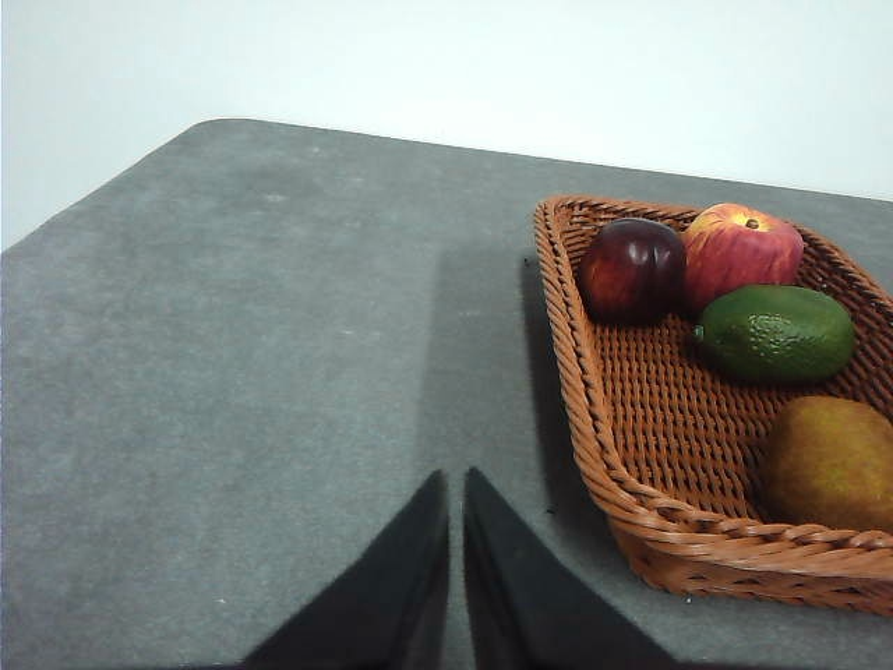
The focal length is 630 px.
In the comparison between the dark purple fruit @ 631,268 and the wicker basket, the closer to the camera is the wicker basket.
A grasp on the green avocado requires a jaw opening of about 5.3 centimetres.
Between the golden oval fruit and the red fruit @ 740,251, the more distant from the lens is the red fruit.
The depth of the green avocado is 32.5 centimetres.
